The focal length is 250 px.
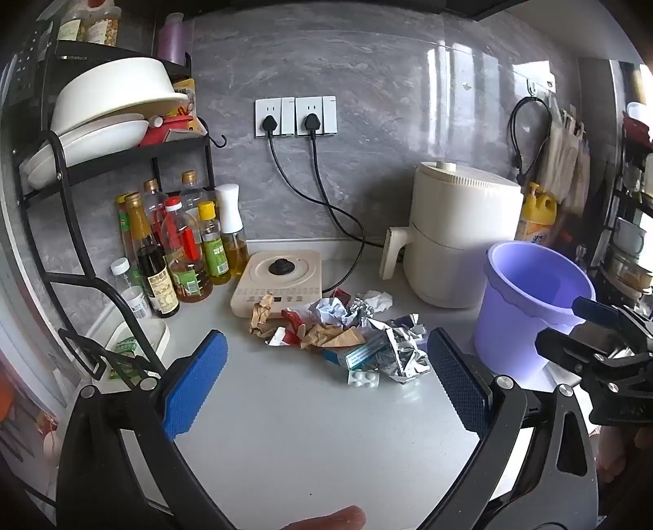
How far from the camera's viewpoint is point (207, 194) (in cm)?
49.1

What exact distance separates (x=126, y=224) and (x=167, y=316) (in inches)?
7.88

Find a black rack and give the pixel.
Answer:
[61,171]

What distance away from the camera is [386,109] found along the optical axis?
0.466 meters

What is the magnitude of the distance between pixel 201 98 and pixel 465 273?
659 millimetres

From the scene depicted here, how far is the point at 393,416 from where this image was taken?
0.272 metres

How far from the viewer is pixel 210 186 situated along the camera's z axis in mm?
516

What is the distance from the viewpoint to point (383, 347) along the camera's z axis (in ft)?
1.082

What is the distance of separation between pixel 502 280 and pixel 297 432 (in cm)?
31.2

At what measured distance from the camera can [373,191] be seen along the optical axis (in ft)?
1.840

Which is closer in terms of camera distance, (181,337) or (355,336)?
(355,336)

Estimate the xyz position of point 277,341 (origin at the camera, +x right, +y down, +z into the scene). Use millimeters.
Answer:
(-73, 119, 360)

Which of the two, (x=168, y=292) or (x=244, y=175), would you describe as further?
(x=244, y=175)

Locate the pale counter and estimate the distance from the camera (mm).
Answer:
(285, 428), 259 mm

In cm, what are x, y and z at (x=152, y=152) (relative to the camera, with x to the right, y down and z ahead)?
(-24.9, -15.7, 27.2)

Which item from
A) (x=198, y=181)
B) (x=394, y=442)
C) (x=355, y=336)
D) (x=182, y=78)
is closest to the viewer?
(x=394, y=442)

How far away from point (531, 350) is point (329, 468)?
0.976 feet

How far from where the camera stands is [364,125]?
1.590 feet

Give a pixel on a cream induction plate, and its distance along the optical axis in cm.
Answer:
(281, 277), 51.0 cm

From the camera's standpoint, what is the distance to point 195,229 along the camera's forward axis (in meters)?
0.450
